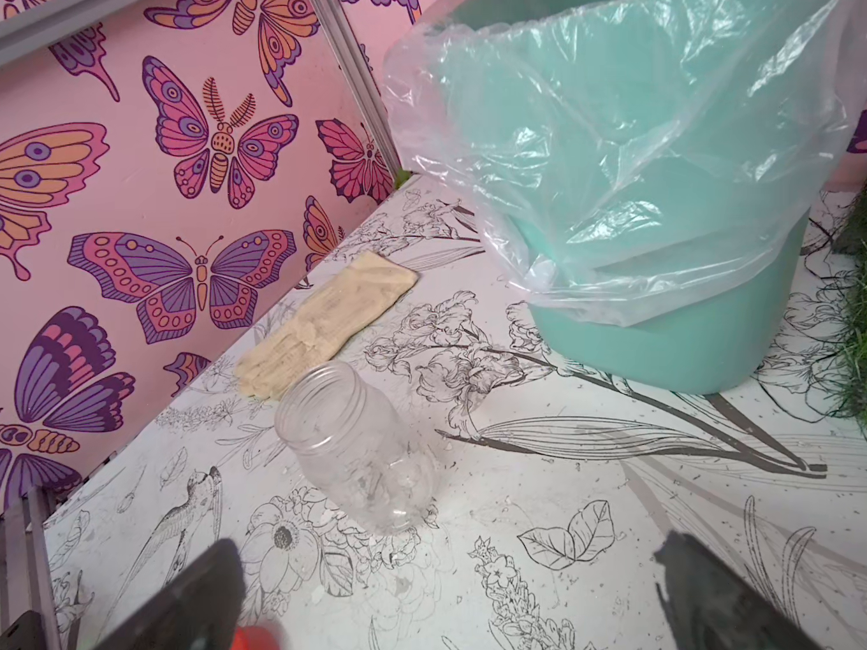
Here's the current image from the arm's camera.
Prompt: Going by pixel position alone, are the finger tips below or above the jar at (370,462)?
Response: below

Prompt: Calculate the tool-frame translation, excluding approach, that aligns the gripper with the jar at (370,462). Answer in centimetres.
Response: left by 5.6 cm, down by 12.1 cm

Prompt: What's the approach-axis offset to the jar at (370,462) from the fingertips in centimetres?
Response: 15.4 cm

